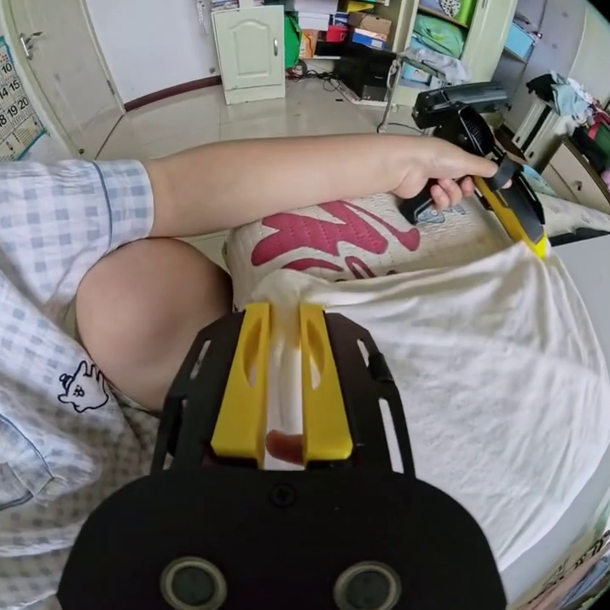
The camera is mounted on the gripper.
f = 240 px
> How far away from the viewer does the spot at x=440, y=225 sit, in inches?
9.8 inches
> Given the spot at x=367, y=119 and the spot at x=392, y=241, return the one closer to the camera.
the spot at x=392, y=241
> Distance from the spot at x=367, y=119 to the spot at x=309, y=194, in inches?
63.0 inches
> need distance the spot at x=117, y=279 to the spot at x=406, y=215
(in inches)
11.8 inches
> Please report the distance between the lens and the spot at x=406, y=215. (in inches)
9.6 inches
